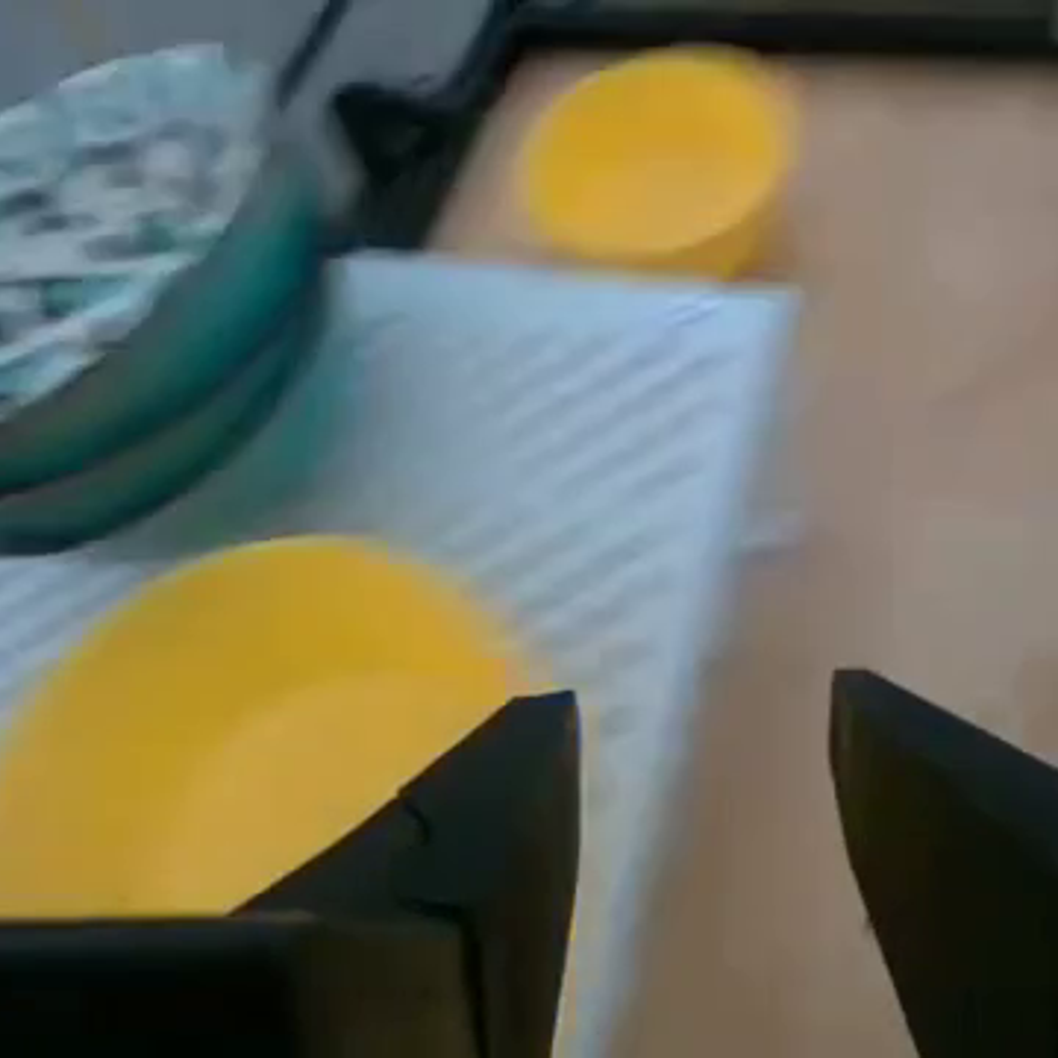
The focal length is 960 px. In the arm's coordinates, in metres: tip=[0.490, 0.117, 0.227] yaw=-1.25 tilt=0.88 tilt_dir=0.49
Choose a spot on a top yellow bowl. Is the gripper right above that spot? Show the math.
Top yellow bowl: at (662, 145)
Going straight down, the gripper lands at: (785, 946)
Offset right in the picture ≈ -0.025 m
Offset up in the picture ≈ 0.351 m
Picture right, in the arm's axes = (cos(yaw), sin(yaw)) = (cos(-1.25), sin(-1.25)) = (0.315, -0.949)
Picture up, in the arm's axes = (-sin(yaw), cos(yaw)) = (0.949, 0.315)
Move = offset right · picture right + offset up · picture up = -0.025 · (0.315, -0.949) + 0.351 · (0.949, 0.315) = (0.325, 0.134) m
New position = tip + move = (0.490, 0.117) + (0.325, 0.134) = (0.815, 0.251) m
Distance to move = √(0.325² + 0.134²) = 0.352 m
Lined up (within 0.02 m)? 0.352 ≥ 0.02, so no
